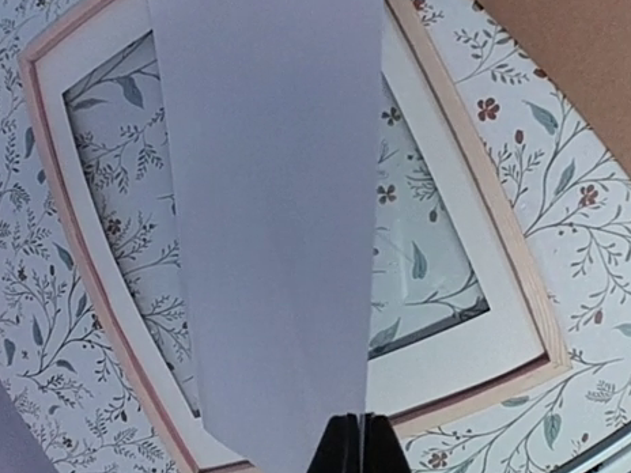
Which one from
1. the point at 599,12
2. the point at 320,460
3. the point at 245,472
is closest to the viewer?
the point at 320,460

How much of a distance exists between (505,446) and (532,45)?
12.02 inches

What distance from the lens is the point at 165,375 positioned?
37.7 cm

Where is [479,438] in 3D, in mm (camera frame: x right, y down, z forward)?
(124, 160, 324)

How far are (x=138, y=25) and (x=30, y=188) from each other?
18.7 cm

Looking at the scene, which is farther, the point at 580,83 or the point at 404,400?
the point at 404,400

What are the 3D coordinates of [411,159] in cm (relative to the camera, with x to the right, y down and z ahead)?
(6.6, -5.3, 31.3)

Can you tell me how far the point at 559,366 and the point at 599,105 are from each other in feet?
0.62

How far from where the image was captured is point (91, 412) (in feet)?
1.33

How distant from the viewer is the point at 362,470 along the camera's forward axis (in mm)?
81

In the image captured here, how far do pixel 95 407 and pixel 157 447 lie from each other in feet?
0.24

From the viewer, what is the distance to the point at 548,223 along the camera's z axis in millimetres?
296

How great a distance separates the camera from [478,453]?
0.33 meters

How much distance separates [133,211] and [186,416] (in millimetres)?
181

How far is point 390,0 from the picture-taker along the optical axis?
30.1cm

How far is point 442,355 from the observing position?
1.037 ft

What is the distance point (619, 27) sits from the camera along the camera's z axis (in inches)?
10.37

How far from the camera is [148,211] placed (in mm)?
362

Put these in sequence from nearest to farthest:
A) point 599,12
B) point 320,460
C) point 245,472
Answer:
point 320,460 → point 599,12 → point 245,472

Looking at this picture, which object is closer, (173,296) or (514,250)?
(514,250)

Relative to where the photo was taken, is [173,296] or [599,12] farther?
[173,296]

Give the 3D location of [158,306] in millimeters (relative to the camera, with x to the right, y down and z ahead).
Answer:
(-131, 59, 370)

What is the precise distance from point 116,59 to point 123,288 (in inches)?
7.73
